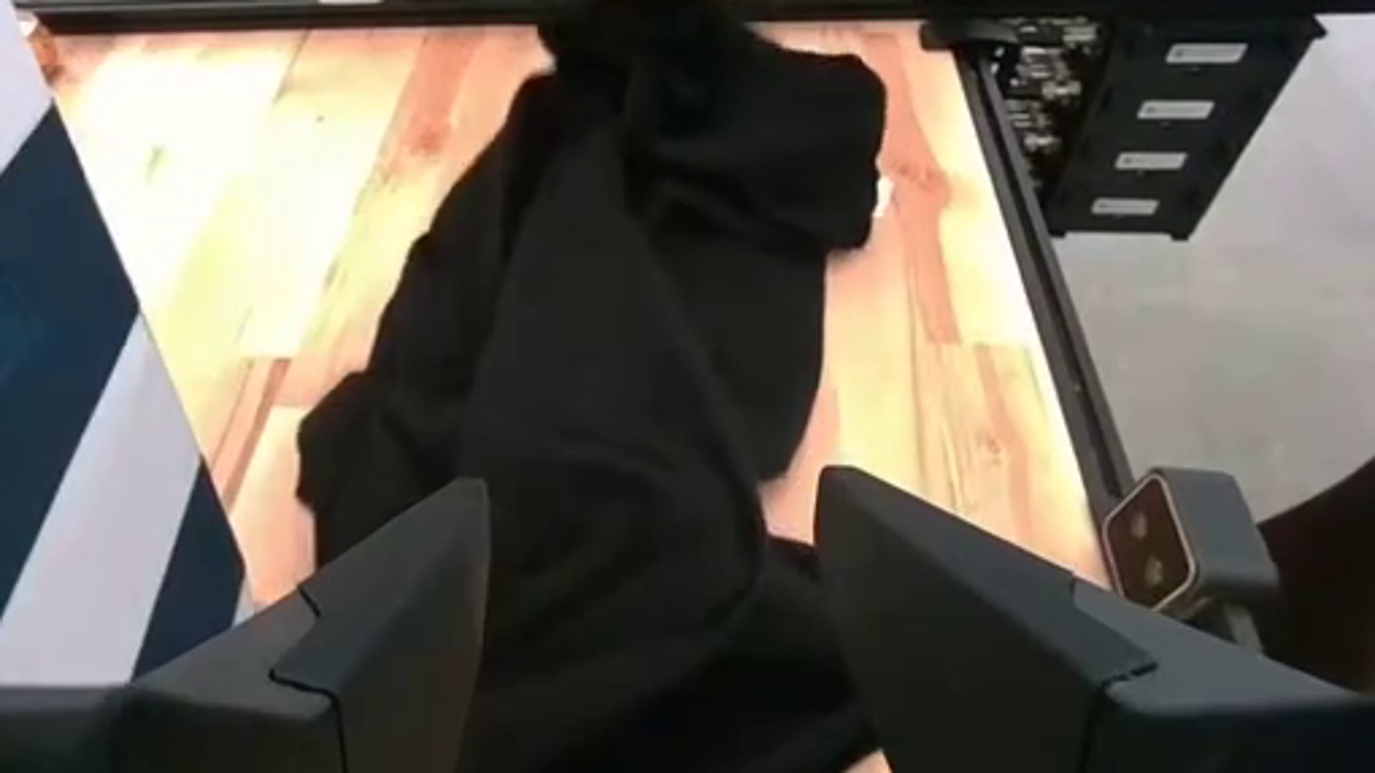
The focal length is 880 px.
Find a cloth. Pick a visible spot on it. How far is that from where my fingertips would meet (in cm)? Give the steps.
Where the fingertips would meet: pixel (646, 518), depth ≈ 11.0 cm
Cloth: pixel (638, 333), depth ≈ 37.7 cm
Ahead = object depth - fingertip depth = 37.7 - 11.0 = 26.7 cm
Right of the fingertips ≈ 2.1 cm
Down from the fingertips ≈ -3.3 cm
Distance = √(ahead² + right² + down²) = √(26.7² + 2.1² + (-3.3)²) = 27.0 cm
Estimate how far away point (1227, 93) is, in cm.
56.4
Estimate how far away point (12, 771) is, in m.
0.035
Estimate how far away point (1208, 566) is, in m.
0.289
